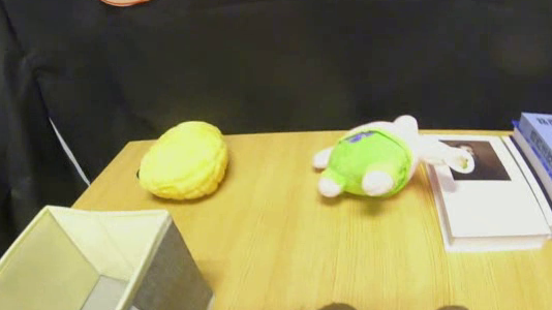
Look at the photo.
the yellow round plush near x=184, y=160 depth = 534 mm
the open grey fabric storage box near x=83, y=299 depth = 386 mm
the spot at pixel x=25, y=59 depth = 809 mm
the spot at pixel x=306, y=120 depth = 813 mm
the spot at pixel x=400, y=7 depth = 606 mm
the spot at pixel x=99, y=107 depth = 926 mm
